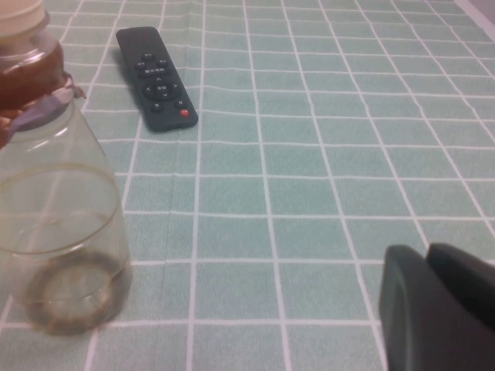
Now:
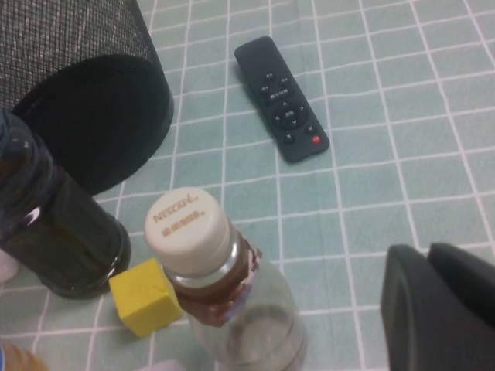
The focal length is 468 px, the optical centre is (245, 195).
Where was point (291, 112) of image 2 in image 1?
[164, 87]
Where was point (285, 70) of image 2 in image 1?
[165, 55]
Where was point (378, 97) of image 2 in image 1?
[251, 95]
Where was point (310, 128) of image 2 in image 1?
[180, 102]
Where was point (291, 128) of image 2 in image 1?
[160, 100]
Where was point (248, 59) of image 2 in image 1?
[129, 41]
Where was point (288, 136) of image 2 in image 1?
[156, 105]
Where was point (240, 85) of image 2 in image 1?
[117, 65]
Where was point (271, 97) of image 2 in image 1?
[146, 71]
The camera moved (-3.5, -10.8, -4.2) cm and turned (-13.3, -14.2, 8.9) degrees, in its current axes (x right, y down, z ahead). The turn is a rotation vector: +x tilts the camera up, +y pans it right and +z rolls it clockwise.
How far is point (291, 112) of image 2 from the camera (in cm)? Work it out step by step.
Same point in image 1: (164, 87)
Lens distortion: small
With the camera's turn undone = (164, 87) rotated by (13.3, 14.2, -8.9) degrees = (253, -27)
Disparity in y = -27 - 112 = -139 px
Pixels from centre = -27 - 195 = -222 px
Depth = (focal length × move down - pixels from centre × move ahead) / disparity = (468 × (-10.8) - (-222) × (-4.2)) / (-139) = (-5054.4 - 932.4) / (-139) = -5986.8 / (-139) = 43.1 cm
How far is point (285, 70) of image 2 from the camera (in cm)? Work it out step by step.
Same point in image 1: (165, 55)
Lens distortion: small
With the camera's turn undone = (165, 55) rotated by (13.3, 14.2, -8.9) degrees = (248, -64)
Disparity in y = -64 - 70 = -134 px
Pixels from centre = -64 - 195 = -259 px
Depth = (focal length × move down - pixels from centre × move ahead) / disparity = (468 × (-10.8) - (-259) × (-4.2)) / (-134) = (-5054.4 - 1087.8) / (-134) = -6142.2 / (-134) = 45.8 cm
